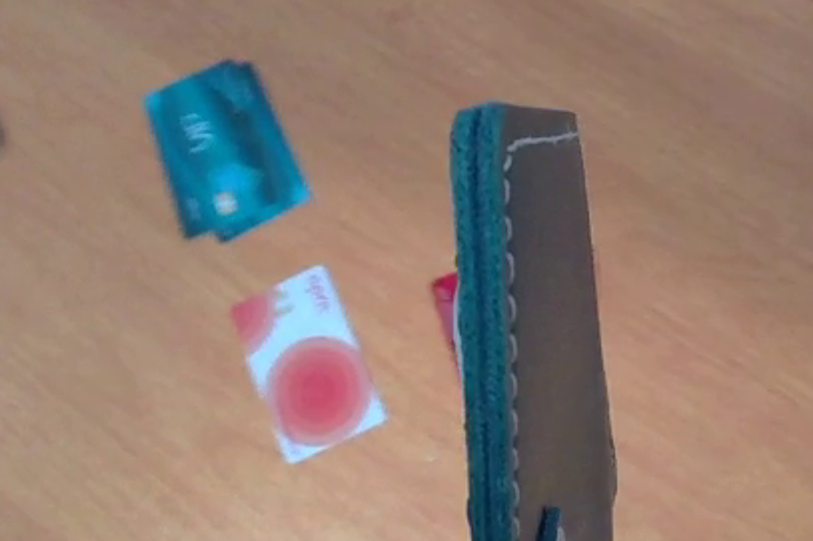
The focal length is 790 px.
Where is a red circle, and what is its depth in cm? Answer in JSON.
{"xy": [318, 384], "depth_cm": 38.2}
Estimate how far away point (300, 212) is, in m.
0.394
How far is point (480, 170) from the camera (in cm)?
8.0
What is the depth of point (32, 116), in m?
0.421
